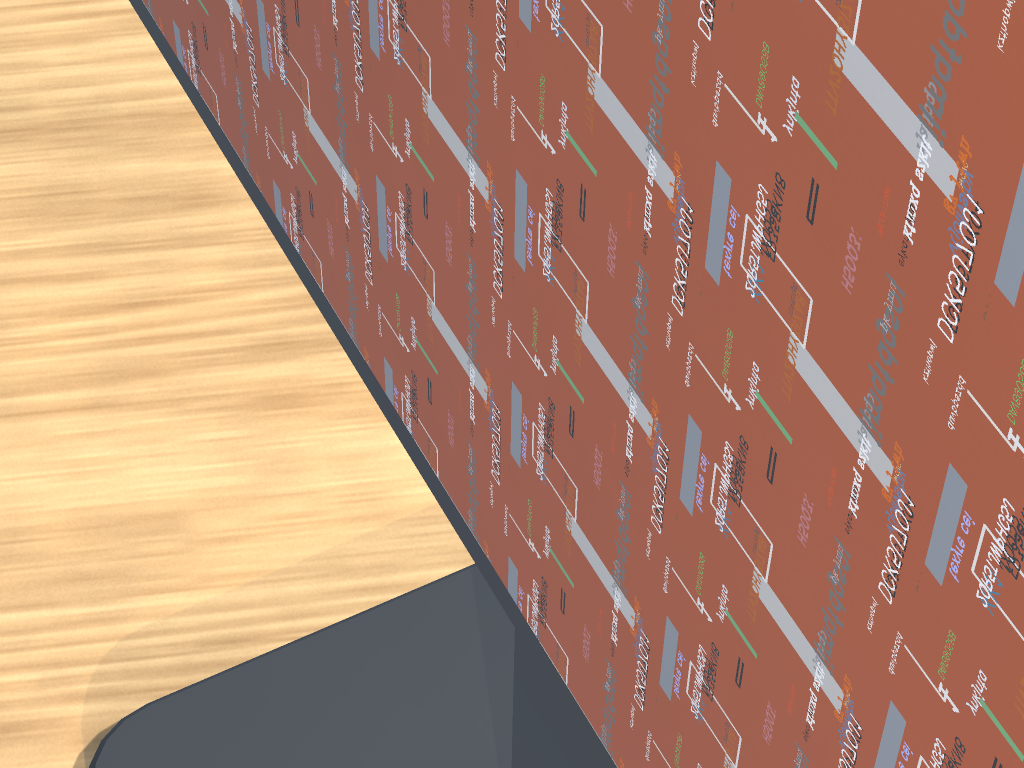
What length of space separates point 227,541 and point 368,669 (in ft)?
0.210

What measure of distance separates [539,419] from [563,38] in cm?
9.9

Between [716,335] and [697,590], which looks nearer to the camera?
[716,335]

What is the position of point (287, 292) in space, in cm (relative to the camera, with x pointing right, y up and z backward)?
(-6.8, 2.8, -78.0)

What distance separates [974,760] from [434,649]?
1.162ft

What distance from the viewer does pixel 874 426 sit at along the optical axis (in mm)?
337

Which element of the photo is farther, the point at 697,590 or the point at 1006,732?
the point at 697,590

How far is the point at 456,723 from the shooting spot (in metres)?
0.678

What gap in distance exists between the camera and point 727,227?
357 mm

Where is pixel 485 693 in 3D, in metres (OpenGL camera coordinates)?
(-0.007, -0.082, -0.683)

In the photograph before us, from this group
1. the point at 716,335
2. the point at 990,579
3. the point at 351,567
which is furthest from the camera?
the point at 351,567

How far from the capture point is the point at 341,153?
1.710 ft

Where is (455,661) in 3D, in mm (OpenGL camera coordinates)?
(-15, -74, -689)

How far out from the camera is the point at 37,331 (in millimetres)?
770

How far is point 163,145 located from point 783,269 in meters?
0.497

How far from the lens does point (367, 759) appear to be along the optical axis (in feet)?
2.200

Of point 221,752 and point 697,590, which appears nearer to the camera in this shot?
point 697,590

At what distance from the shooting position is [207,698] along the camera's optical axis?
26.82 inches

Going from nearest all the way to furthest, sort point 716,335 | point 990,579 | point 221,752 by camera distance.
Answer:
point 990,579, point 716,335, point 221,752

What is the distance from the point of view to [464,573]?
2.318ft

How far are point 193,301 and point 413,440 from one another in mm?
237

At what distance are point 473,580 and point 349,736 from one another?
58 millimetres

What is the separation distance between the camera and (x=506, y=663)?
689mm
